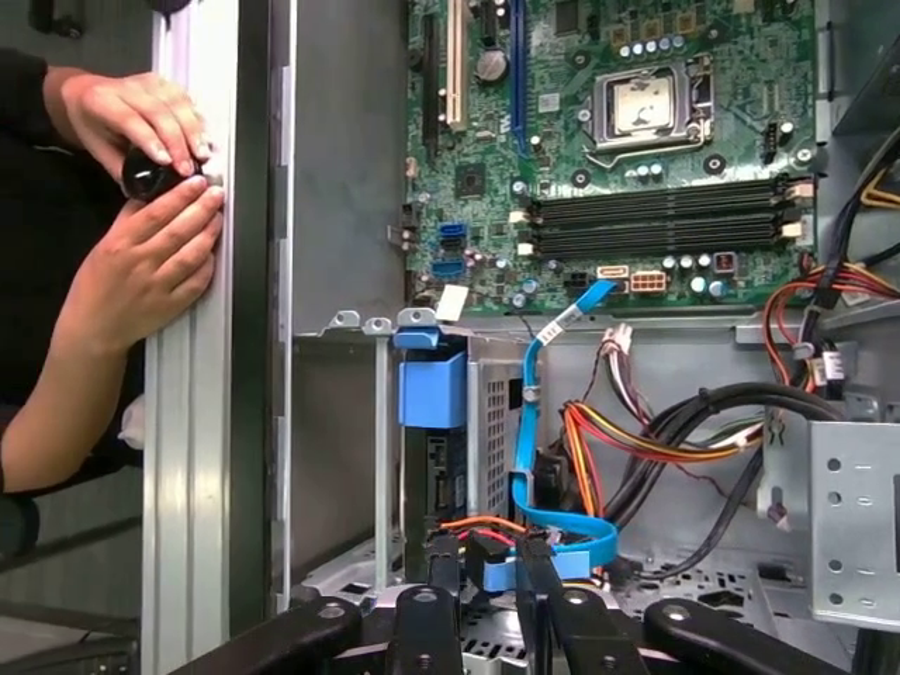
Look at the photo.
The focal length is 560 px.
Q: Would the CPU socket go between two walls 0.073 m apart? Format: JSON
A: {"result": true}
Q: Tell me how long the CPU socket is, end to end. Give it in m. Format: JSON
A: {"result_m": 0.073}
